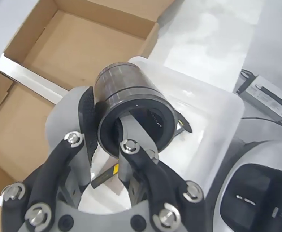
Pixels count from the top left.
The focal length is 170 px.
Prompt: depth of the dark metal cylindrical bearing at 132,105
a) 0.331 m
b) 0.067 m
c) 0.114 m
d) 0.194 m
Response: c

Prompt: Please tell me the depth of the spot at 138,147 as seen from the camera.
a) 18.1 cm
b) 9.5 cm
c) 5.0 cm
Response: b

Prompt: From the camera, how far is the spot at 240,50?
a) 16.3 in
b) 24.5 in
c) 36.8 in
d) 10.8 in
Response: a

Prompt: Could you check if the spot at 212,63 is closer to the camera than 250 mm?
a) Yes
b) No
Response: b

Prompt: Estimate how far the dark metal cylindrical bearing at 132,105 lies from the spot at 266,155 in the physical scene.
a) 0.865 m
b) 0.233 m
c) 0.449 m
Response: a

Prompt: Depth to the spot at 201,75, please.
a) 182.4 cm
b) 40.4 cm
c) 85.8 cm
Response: b

